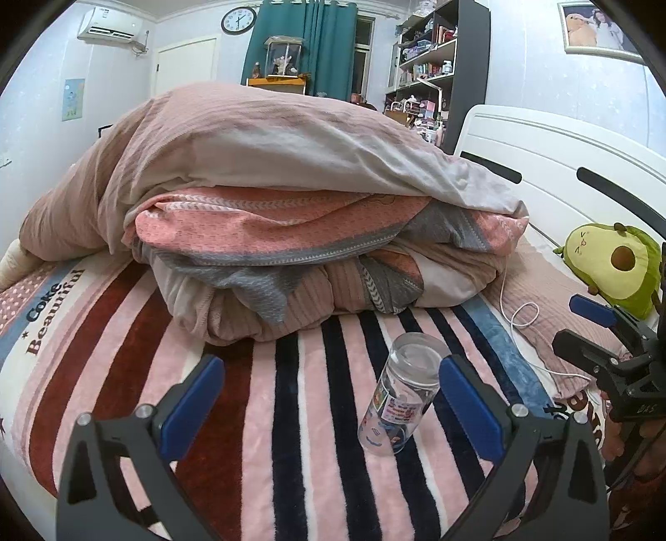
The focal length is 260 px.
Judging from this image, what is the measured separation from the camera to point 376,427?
0.745 ft

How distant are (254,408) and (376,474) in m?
0.164

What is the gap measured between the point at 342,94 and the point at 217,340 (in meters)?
2.985

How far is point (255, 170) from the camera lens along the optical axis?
0.978ft

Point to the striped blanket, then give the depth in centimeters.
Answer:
[291,416], 27.3 centimeters

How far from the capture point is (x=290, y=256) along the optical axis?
0.325 meters

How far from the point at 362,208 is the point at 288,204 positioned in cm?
11.4

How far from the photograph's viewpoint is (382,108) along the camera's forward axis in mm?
2507

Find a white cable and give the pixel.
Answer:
[520,316]

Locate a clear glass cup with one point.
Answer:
(401, 395)

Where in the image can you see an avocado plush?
(616, 262)

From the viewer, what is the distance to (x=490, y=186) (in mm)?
457

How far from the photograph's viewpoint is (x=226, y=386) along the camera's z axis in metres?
0.290

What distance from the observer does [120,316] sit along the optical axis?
0.342 m

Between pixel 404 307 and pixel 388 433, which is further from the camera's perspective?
pixel 404 307

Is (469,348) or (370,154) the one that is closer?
(370,154)

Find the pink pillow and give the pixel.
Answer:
(554, 300)

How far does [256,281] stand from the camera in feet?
0.949

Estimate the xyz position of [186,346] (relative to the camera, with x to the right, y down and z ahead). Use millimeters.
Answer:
(-218, 98, 328)

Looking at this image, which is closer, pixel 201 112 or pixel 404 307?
pixel 201 112

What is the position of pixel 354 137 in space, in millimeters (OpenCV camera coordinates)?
(30, -197, 309)

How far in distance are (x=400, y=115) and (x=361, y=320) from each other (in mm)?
1631

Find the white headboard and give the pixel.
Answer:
(562,158)
